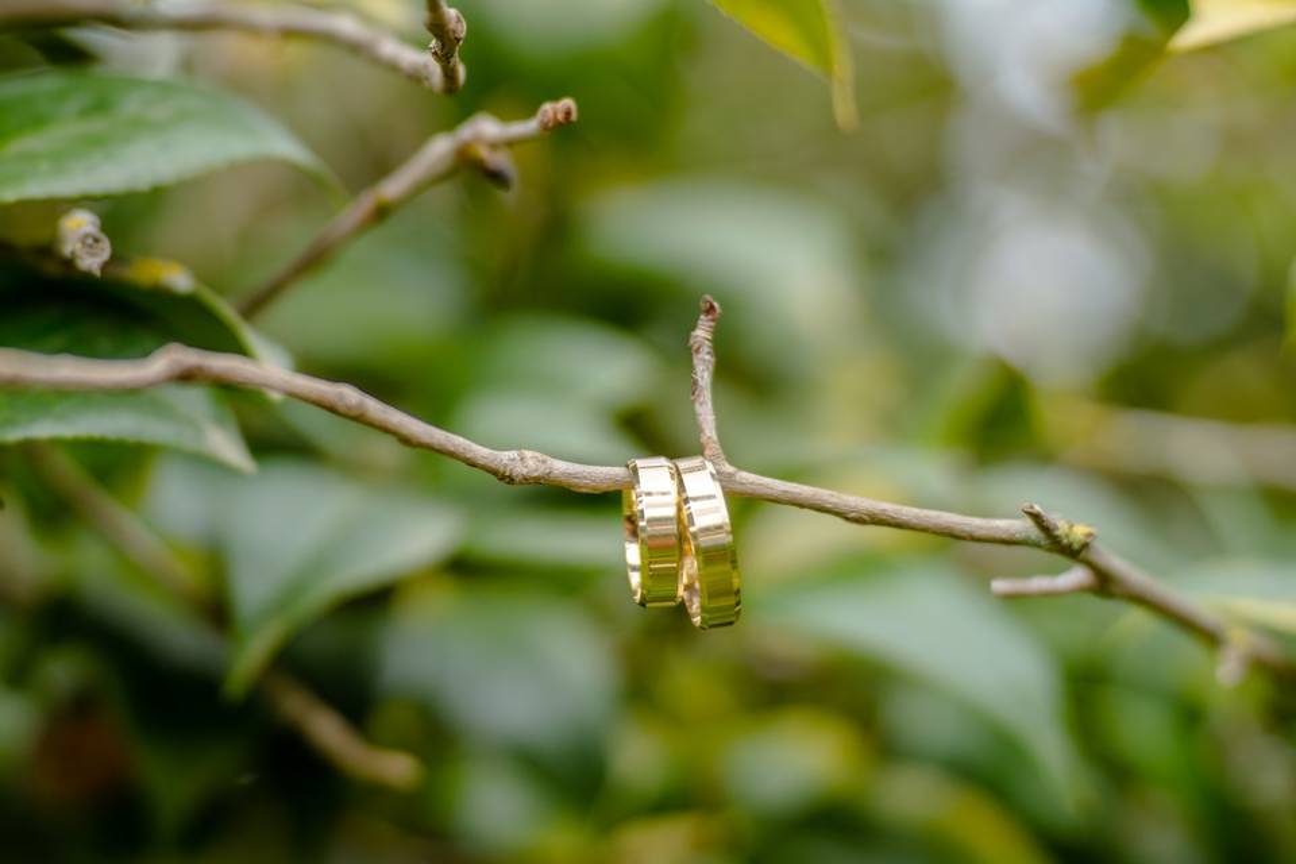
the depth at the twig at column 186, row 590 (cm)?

27.0 cm.

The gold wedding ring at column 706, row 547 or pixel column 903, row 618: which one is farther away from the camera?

Pixel column 903, row 618.

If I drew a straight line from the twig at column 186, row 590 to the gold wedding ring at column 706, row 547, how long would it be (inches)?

4.7 in.

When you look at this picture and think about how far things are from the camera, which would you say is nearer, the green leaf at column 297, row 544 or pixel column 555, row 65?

The green leaf at column 297, row 544.

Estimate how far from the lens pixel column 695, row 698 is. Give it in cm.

37.0 cm.

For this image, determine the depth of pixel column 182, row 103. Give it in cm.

22.1 cm.

